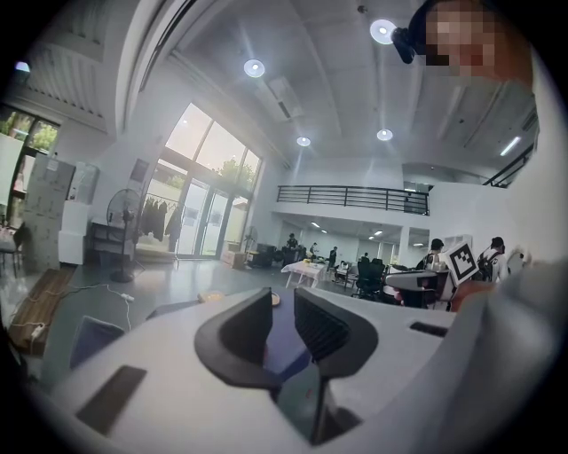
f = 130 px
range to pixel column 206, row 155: 3.52 metres
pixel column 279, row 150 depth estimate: 5.40 metres
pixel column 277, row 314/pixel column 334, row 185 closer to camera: Pixel column 277, row 314
